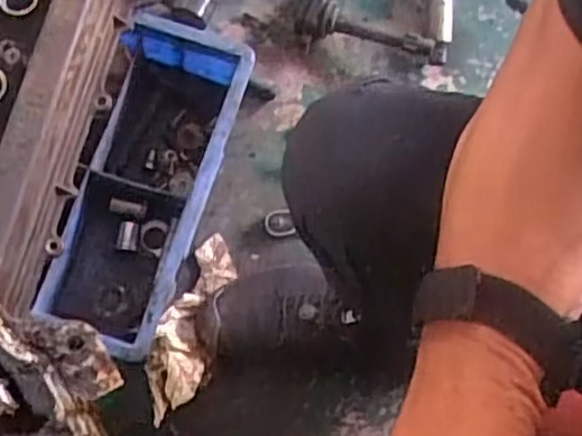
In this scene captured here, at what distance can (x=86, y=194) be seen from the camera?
74.7 cm

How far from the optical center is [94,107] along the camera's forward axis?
2.283 feet

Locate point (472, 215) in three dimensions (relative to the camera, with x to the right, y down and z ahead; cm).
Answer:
(7.6, -0.1, 34.3)

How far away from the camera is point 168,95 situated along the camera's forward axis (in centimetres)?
79.9

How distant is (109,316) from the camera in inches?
30.44

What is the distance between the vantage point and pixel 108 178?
74.5 cm

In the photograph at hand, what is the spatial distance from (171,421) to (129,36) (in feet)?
1.24

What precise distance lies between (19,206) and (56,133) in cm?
7.1

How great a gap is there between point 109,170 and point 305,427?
31.8 cm

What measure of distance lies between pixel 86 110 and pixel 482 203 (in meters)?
0.44

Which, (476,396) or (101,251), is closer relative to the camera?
(476,396)

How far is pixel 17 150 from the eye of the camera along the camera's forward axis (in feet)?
2.01

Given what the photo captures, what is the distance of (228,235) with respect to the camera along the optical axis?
0.81 m

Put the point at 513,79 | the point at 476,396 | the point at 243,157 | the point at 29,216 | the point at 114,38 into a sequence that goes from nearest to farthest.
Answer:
the point at 476,396
the point at 513,79
the point at 29,216
the point at 114,38
the point at 243,157

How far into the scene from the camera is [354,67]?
2.851ft

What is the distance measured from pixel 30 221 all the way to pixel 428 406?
1.392 ft

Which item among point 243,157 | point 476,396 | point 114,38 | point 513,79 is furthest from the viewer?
point 243,157

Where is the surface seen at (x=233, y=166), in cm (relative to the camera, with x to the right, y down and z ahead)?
(-6.0, -5.4, 81.0)

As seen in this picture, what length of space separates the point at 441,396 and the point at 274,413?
476mm

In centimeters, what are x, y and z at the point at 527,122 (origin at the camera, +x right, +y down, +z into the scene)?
(9.9, -4.0, 34.0)

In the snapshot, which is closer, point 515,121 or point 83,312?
point 515,121

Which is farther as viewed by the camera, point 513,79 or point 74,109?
point 74,109

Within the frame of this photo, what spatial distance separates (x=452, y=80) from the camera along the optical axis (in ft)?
2.85
